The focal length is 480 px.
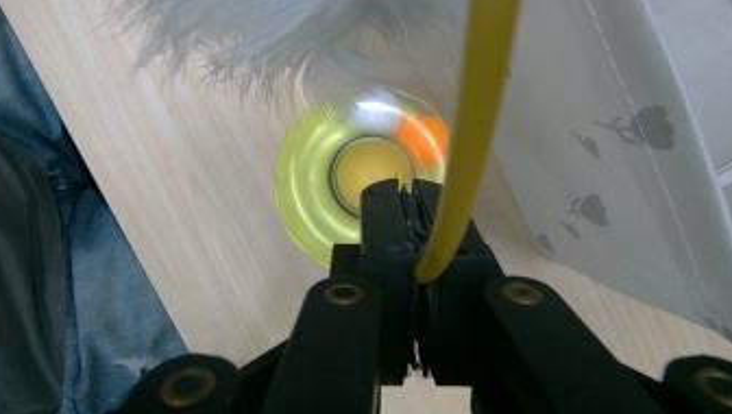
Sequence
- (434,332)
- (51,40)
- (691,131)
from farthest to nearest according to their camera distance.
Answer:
1. (51,40)
2. (691,131)
3. (434,332)

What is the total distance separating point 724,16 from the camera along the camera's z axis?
0.359 m

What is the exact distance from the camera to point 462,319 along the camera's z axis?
8.2 centimetres

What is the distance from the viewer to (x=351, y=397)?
0.180 feet

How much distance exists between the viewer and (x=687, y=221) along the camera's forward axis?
18.9cm

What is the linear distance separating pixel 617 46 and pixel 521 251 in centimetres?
21.9

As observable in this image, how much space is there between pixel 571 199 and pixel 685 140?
0.105m

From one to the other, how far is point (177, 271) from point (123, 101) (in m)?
0.131

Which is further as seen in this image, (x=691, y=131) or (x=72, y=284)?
(x=72, y=284)

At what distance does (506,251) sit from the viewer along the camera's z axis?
37.5 cm

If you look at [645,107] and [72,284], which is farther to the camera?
[72,284]

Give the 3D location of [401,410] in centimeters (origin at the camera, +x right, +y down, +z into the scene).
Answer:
(2.9, 16.2, 38.4)

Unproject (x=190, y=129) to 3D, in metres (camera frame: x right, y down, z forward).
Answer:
(-0.129, -0.057, 0.346)

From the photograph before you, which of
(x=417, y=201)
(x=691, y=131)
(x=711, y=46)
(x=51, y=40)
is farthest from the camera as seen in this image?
(x=711, y=46)

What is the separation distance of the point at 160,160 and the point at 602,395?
1.141 feet

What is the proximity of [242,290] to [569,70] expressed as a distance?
10.59 inches

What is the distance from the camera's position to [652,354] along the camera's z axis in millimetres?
395

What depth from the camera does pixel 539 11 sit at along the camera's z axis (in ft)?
0.704

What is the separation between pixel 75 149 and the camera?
0.402 m

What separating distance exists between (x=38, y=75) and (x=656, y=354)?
528 mm

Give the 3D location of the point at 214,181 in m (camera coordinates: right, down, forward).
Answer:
(-0.113, -0.019, 0.351)

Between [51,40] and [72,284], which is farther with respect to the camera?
[72,284]

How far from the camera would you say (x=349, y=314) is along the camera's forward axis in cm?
7.1
